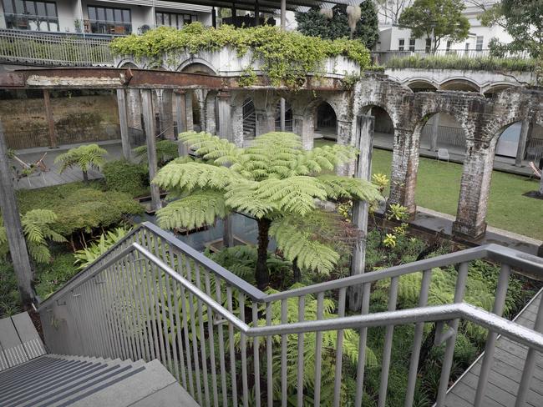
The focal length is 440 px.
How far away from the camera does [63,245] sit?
9477 millimetres

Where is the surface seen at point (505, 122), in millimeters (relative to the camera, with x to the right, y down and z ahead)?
(4918, -1710, 9133)

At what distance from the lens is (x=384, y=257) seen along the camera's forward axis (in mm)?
8617

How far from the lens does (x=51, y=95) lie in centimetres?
2030

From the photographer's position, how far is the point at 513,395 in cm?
193

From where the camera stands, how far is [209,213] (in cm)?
539

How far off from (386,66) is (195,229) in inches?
643

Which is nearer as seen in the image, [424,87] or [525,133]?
[525,133]

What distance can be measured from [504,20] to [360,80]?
19271mm

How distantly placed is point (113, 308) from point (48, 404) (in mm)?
850

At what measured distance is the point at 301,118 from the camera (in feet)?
47.5

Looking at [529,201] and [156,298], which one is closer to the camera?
[156,298]

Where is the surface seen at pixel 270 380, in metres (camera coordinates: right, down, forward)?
(-0.01, 0.97, 2.37)

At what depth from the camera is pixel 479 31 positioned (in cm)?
3086

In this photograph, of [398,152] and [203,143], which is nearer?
[203,143]

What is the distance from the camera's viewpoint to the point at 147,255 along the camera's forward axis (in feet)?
9.43

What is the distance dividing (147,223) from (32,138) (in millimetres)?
19800

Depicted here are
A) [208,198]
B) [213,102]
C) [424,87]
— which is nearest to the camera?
[208,198]

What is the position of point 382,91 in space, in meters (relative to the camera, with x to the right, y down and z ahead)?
(2.97, -3.01, 11.67)

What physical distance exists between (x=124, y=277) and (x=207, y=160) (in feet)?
15.1

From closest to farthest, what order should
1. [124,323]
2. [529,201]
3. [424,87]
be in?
[124,323] → [529,201] → [424,87]

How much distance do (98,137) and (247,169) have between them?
1784cm

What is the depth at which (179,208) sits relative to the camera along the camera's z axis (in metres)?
5.32
